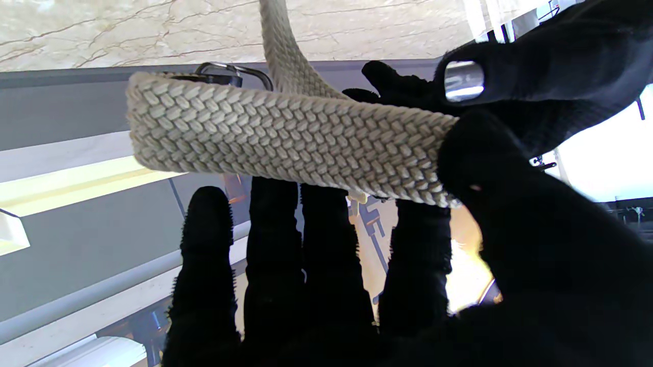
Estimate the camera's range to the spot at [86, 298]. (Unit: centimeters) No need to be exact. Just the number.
27
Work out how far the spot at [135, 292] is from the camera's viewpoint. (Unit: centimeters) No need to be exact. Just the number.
30
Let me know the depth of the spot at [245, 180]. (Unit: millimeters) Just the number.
400
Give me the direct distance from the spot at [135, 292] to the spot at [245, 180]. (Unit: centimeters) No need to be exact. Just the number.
18
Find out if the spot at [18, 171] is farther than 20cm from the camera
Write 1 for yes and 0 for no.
1
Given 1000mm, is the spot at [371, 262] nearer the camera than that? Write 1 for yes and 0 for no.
1
